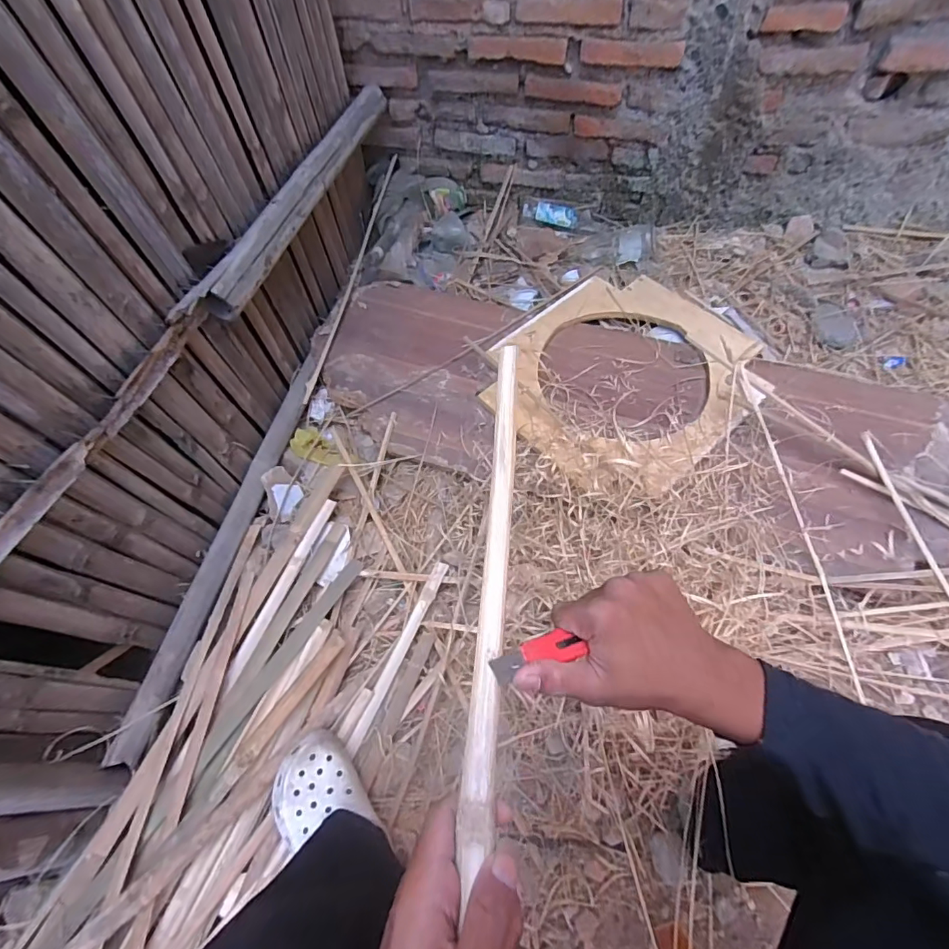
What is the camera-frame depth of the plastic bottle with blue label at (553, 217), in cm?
125.9
